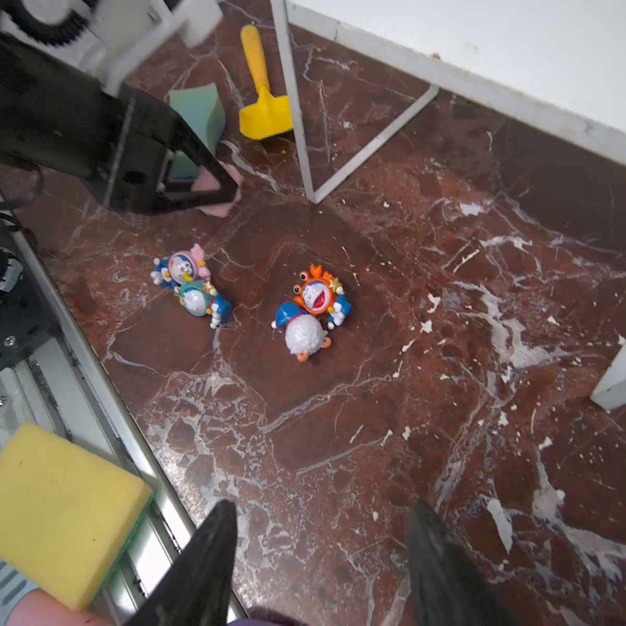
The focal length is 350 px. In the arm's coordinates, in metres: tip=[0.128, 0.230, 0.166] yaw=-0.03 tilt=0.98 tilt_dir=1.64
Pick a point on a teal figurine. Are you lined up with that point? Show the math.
Teal figurine: pixel (191, 289)
Spot straight below the gripper: (349, 521)
Offset right in the image ≈ -0.123 m
Offset up in the image ≈ 0.162 m
Image right, in the arm's axes = (cos(yaw), sin(yaw)) = (cos(-0.03), sin(-0.03)) = (1.000, -0.030)
Image up, in the arm's axes = (-sin(yaw), cos(yaw)) = (0.030, 1.000)
Move = offset right × image right + offset up × image up = -0.123 × (1.000, -0.030) + 0.162 × (0.030, 1.000) = (-0.118, 0.166) m
New position = tip + move = (0.128, 0.230) + (-0.118, 0.166) = (0.010, 0.396) m
Length of the move = √((-0.118)² + 0.166²) = 0.204 m
Lined up (within 0.02 m)? 0.204 ≥ 0.02, so no
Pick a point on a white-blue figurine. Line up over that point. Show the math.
White-blue figurine: pixel (307, 320)
Spot straight below the gripper: (349, 521)
Offset right in the image ≈ -0.024 m
Offset up in the image ≈ 0.126 m
Image right, in the arm's axes = (cos(yaw), sin(yaw)) = (cos(-0.03), sin(-0.03)) = (1.000, -0.030)
Image up, in the arm's axes = (-sin(yaw), cos(yaw)) = (0.030, 1.000)
Move = offset right × image right + offset up × image up = -0.024 × (1.000, -0.030) + 0.126 × (0.030, 1.000) = (-0.020, 0.127) m
New position = tip + move = (0.128, 0.230) + (-0.020, 0.127) = (0.108, 0.357) m
Length of the move = √((-0.020)² + 0.127²) = 0.129 m
Lined up to begin with (within 0.02 m)? 0.129 ≥ 0.02, so no
